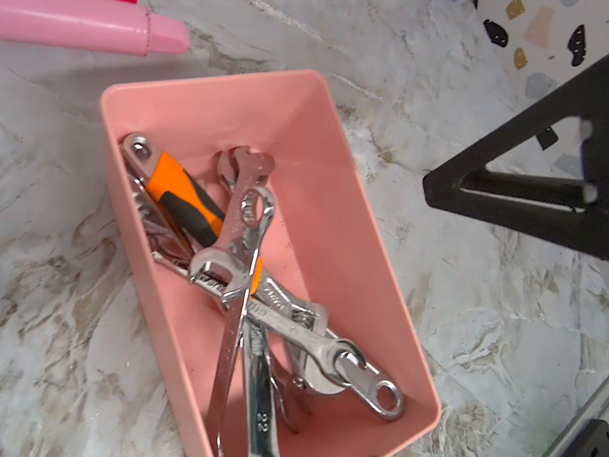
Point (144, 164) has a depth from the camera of 21.9 centimeters.
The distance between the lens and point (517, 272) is 49.8 centimeters.
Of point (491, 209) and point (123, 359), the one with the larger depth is point (123, 359).
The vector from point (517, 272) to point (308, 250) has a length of 30.0 centimeters.
